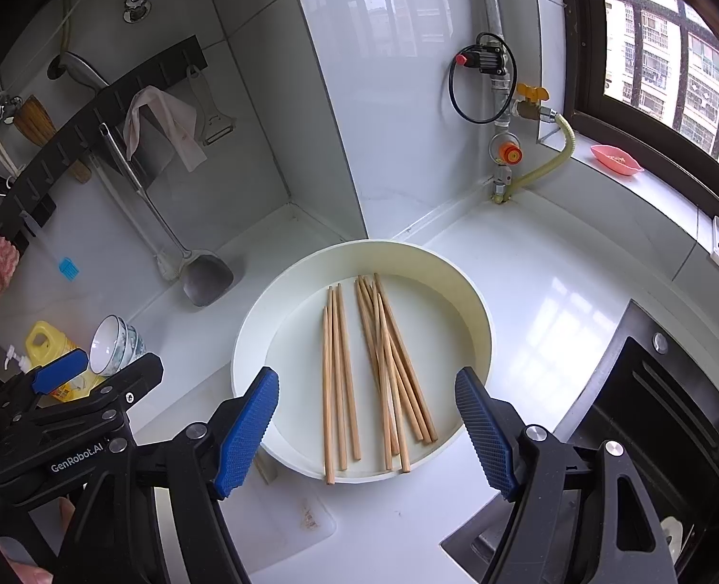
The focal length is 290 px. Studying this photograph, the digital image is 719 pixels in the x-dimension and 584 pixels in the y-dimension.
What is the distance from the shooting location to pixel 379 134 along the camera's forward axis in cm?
31.1

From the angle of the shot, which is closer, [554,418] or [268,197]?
[554,418]

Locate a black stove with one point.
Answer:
[652, 408]

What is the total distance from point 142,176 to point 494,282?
0.556 m

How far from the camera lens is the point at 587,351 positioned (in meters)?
0.291

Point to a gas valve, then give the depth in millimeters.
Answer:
(509, 155), 364 millimeters

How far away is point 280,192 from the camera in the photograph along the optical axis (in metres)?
0.558

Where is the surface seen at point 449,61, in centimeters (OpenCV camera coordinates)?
(11.8, -31.3, 29.0)

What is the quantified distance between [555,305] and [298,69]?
440 millimetres

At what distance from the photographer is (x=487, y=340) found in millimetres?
273

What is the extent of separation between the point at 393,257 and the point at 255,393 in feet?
1.024

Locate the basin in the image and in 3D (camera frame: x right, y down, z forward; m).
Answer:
[471,303], at (0.125, 0.012, 0.313)

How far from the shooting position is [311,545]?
0.223 m

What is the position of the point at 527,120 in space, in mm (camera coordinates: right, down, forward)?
(271, -284, 359)

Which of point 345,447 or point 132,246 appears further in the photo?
point 132,246

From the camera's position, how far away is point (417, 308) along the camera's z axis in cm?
36.6

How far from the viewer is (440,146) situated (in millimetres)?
380

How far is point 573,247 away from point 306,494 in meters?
0.532

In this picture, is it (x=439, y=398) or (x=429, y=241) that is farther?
(x=429, y=241)

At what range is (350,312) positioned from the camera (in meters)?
0.382
